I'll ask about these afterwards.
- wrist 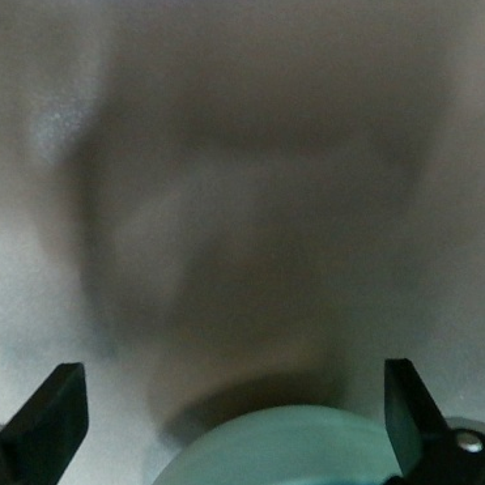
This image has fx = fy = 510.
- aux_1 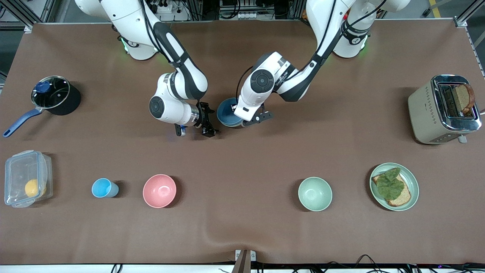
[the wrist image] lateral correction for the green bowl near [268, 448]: 1.0 cm to the right
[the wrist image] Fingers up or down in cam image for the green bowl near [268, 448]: Down
